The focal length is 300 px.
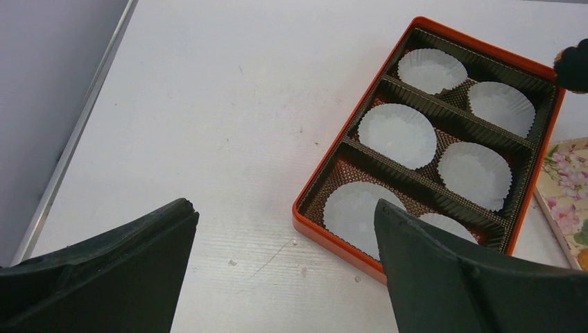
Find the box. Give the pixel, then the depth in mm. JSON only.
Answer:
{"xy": [315, 229], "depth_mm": 299}

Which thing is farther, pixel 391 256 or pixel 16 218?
pixel 16 218

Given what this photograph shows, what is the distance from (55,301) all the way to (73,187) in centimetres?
37.1

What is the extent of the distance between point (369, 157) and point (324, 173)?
53 millimetres

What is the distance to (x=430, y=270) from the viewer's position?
0.086m

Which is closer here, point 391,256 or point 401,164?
point 391,256

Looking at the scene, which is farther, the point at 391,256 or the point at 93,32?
the point at 93,32

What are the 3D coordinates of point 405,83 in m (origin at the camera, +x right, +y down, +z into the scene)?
(0.139, -0.106, 0.366)

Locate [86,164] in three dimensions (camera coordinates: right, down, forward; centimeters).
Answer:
(-26.0, -0.8, 37.5)

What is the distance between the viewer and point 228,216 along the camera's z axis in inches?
13.77

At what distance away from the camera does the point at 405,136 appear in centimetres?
37.9

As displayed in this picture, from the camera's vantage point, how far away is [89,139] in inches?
15.29

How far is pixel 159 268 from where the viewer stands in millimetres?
109

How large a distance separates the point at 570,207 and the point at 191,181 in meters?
0.451

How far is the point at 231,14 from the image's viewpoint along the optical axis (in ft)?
1.567

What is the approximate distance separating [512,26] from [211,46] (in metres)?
0.469

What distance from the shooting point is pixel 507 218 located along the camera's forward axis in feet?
0.992

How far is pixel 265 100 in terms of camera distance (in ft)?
1.354
